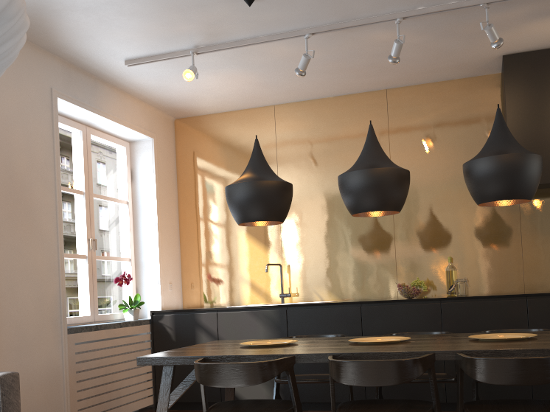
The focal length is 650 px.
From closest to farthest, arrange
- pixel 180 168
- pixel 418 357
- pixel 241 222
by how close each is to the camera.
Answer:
pixel 418 357, pixel 241 222, pixel 180 168

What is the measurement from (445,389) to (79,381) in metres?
2.80

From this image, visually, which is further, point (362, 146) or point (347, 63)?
point (362, 146)

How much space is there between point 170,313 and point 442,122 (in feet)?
9.66

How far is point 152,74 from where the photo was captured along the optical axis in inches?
212

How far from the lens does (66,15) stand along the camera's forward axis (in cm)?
425

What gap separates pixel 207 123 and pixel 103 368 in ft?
8.82

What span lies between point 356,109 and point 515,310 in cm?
236

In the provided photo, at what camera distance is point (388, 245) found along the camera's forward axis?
588 centimetres

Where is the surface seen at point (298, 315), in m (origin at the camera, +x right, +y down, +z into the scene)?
(0.19, 0.91, 5.35)

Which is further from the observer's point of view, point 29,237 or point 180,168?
point 180,168

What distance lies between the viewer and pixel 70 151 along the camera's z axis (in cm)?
5113

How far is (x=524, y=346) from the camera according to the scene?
9.88ft

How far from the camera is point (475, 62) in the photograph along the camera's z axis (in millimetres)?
5461

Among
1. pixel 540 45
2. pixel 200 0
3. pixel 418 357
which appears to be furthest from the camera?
pixel 540 45

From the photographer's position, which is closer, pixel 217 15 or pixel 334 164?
pixel 217 15

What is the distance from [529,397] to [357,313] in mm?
1438

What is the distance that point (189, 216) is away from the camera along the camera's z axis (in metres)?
6.53

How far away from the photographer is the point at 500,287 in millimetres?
5542

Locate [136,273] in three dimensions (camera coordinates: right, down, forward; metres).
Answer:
(-1.30, 0.64, 6.11)

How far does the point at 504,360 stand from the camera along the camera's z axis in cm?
264

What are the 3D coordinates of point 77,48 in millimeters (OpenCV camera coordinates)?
(-1398, -1105, 4772)

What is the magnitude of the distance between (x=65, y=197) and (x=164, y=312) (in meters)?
46.6
